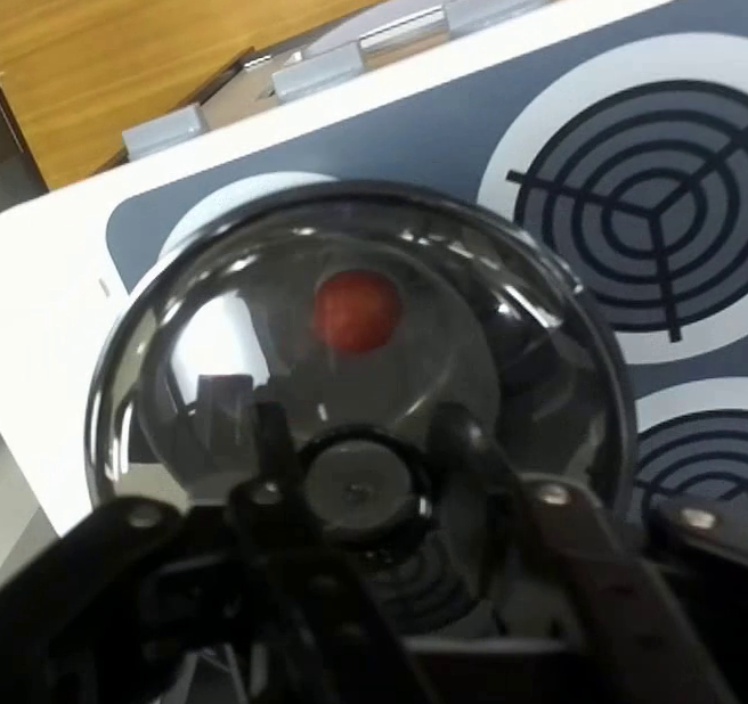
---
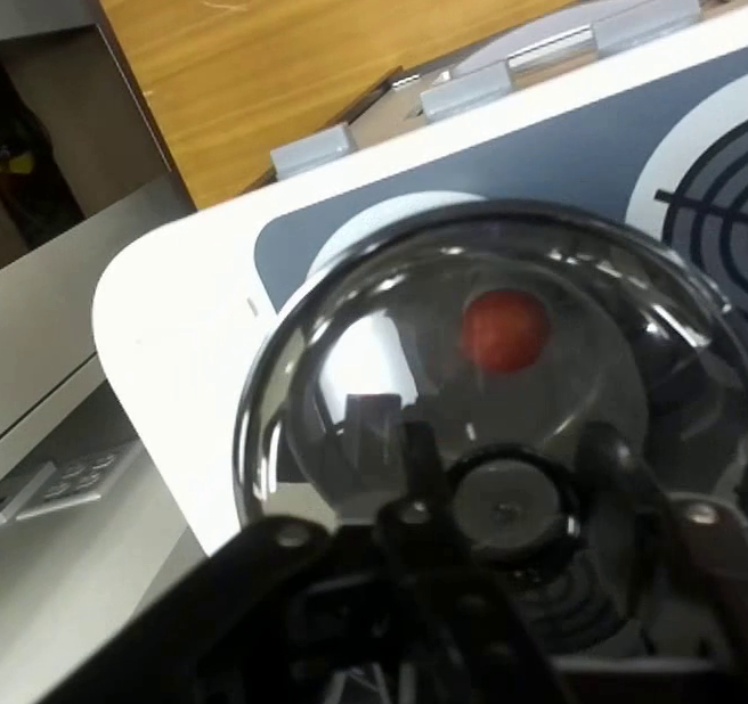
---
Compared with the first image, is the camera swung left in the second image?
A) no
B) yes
B)
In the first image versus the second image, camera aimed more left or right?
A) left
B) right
B)
